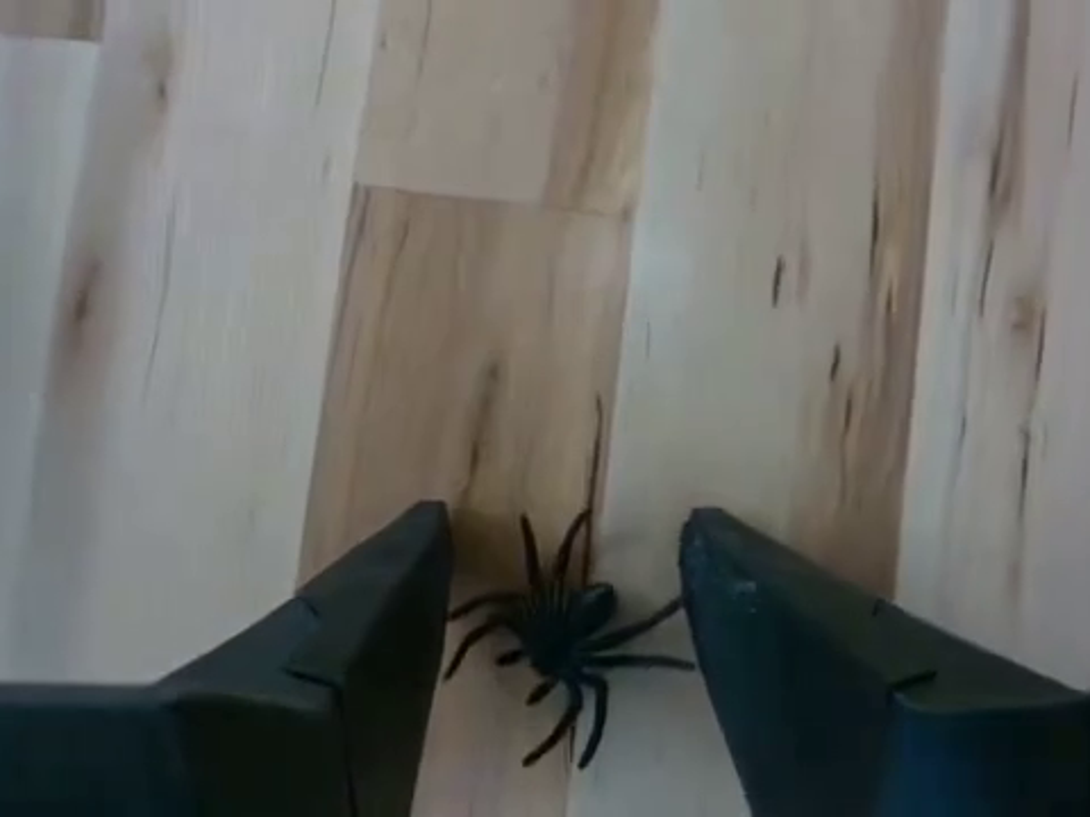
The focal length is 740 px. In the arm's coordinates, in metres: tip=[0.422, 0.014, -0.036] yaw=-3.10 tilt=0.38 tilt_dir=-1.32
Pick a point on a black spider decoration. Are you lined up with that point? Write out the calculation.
Black spider decoration: at (562, 636)
Spot straight below the gripper: (576, 542)
Offset right in the picture: about -0.001 m
Offset up in the picture: about -0.009 m
Picture right, in the arm's axes = (cos(yaw), sin(yaw)) = (cos(-3.10), sin(-3.10)) = (-0.999, -0.042)
Picture up, in the arm's axes = (-sin(yaw), cos(yaw)) = (0.042, -0.999)
Move = offset right * picture right + offset up * picture up = -0.001 * (-0.999, -0.042) + (-0.009) * (0.042, -0.999) = (0.001, 0.009) m
New position = tip + move = (0.422, 0.014) + (0.001, 0.009) = (0.423, 0.023) m
Distance to move = sqrt(0.001^2 + 0.009^2) = 0.009 m
Lined up (within 0.02 m)? 0.009 < 0.02, so yes
